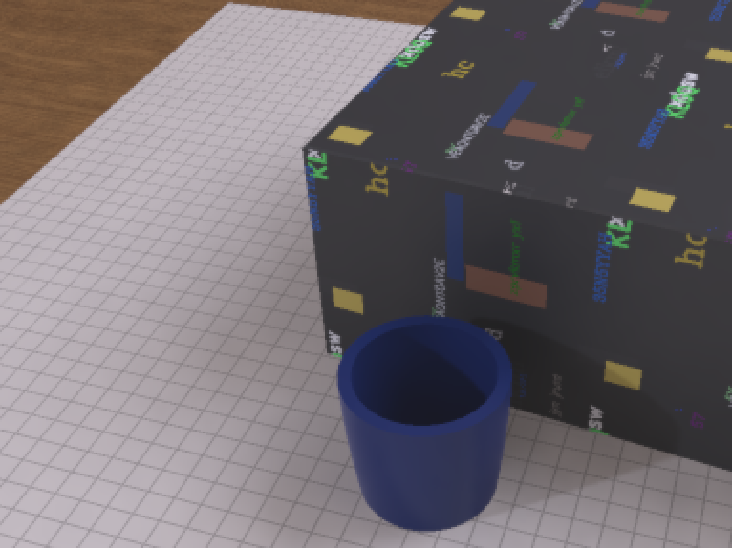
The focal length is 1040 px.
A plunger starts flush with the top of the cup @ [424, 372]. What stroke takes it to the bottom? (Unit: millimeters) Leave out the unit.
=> 42
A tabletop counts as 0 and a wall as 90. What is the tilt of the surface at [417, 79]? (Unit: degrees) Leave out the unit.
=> 0
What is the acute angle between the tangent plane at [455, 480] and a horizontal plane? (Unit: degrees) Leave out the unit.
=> 86
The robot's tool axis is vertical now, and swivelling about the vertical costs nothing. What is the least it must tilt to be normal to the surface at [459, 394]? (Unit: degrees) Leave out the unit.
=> 85
